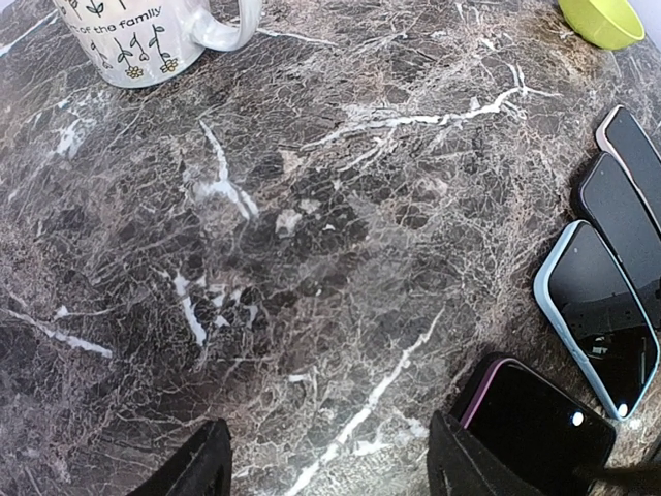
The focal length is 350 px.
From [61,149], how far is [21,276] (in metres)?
0.086

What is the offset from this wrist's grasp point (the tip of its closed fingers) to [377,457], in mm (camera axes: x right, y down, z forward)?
(28, 59, 77)

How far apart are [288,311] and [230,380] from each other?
0.047 m

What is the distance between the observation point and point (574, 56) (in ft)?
0.826

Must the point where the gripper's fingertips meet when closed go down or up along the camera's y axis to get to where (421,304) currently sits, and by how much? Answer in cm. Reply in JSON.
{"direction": "up", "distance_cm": 2.4}

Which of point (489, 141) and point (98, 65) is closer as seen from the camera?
point (98, 65)

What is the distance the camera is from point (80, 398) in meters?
0.158

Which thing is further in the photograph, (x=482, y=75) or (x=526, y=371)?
(x=482, y=75)

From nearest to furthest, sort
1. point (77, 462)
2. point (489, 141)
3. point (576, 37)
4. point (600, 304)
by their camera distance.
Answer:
point (77, 462), point (600, 304), point (489, 141), point (576, 37)

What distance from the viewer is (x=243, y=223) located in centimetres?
18.7

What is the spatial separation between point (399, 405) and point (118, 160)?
0.215 metres

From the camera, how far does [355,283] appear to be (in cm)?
18.7

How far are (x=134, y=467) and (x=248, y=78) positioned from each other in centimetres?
24.4

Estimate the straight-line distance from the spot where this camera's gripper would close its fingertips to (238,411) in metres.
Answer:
0.093

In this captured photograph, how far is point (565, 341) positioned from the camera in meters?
0.184

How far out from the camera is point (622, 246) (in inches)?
7.81

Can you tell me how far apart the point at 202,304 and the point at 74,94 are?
179mm

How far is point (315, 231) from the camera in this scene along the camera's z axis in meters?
0.190

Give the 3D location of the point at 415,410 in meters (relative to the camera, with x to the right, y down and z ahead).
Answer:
(0.051, 0.088, 0.176)

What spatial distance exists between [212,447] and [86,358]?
5.42 inches

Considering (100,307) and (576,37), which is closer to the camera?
(100,307)

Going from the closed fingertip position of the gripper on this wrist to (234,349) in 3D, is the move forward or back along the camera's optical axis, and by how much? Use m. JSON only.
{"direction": "forward", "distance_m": 0.081}

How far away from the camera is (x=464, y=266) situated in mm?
195

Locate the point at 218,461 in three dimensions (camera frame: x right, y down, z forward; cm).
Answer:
(-2.4, 5.0, 7.1)

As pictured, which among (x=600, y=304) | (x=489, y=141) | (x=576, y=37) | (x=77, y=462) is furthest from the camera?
(x=576, y=37)

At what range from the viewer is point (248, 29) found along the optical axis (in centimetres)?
16.0

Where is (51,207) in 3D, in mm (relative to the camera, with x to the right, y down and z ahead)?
(-169, -27, 176)
